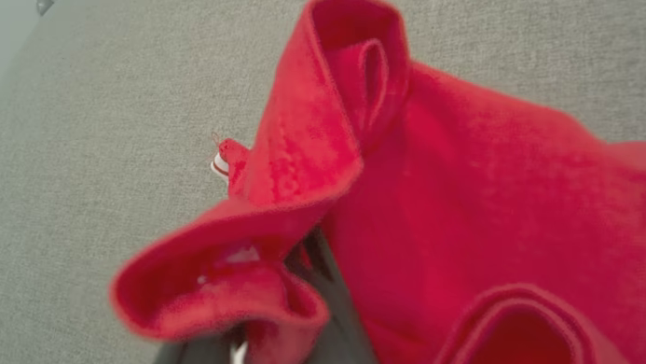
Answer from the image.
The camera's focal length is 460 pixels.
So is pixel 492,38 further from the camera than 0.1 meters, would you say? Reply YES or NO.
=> YES
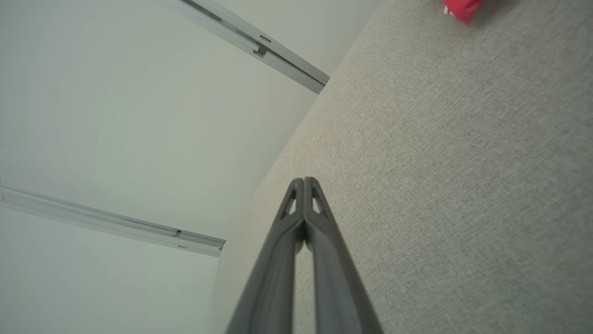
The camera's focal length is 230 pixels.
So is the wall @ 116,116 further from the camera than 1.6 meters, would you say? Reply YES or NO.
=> NO
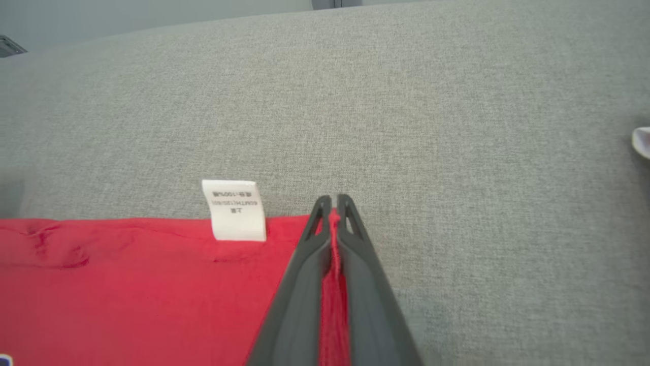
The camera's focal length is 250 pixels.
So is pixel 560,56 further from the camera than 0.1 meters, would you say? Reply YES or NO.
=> YES
